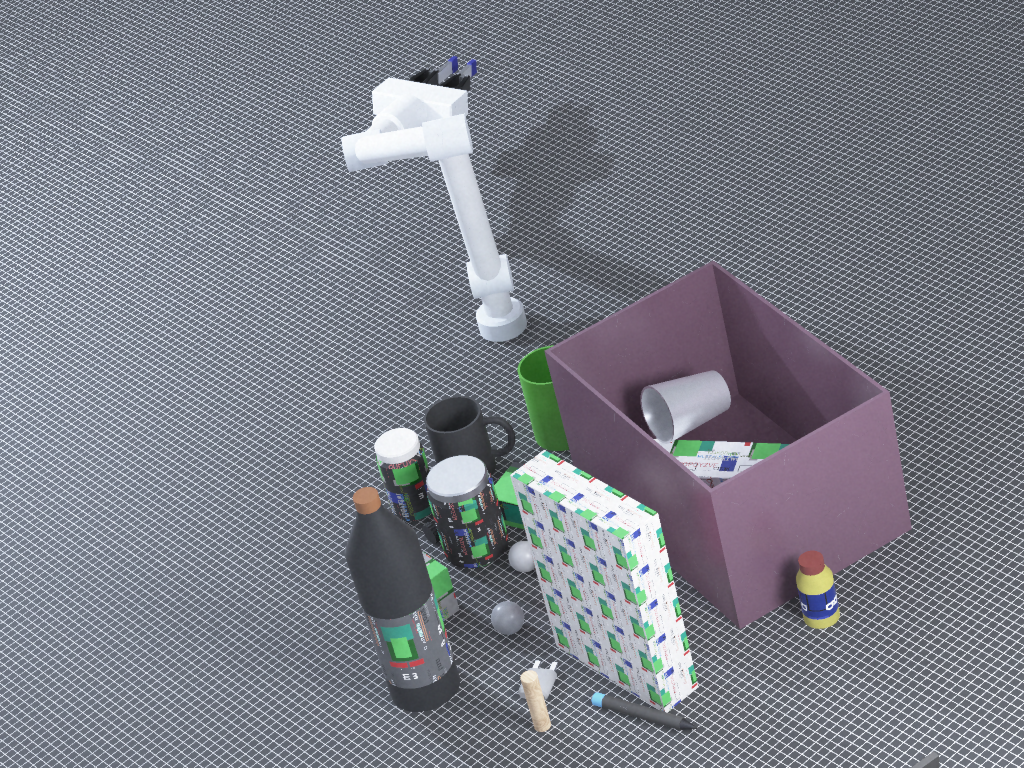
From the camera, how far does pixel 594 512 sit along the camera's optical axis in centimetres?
327.6

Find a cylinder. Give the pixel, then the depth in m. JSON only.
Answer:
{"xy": [535, 701], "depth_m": 3.386}

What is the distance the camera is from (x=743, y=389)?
3.81 meters

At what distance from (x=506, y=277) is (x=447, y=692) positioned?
28.53 inches

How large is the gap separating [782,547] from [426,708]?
0.47m

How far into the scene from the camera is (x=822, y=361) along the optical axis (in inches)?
139.62

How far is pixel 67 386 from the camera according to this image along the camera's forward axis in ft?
13.71

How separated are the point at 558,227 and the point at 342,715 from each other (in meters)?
1.00

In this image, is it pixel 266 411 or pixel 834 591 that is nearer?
pixel 834 591

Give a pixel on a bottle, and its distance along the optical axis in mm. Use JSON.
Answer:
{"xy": [400, 607], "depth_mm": 3384}

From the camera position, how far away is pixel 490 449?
380.6 cm

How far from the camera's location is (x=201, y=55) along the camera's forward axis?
4.86m

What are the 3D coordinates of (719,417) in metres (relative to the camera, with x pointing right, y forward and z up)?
(0.274, 3.806, -0.044)

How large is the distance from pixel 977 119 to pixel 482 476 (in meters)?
1.07

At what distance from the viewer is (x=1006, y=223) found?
4.01 metres

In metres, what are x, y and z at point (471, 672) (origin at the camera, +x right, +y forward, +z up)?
(-0.050, 3.523, -0.353)

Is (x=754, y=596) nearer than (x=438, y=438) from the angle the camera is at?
Yes

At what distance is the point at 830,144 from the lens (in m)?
4.26

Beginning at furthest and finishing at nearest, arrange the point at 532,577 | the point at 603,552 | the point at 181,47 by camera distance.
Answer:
the point at 181,47, the point at 532,577, the point at 603,552
